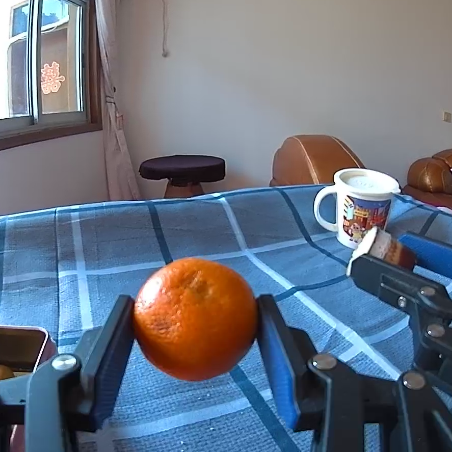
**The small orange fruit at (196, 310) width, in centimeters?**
4.3 cm

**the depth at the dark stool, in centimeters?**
200.7 cm

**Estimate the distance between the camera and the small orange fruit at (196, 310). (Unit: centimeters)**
9.8 cm

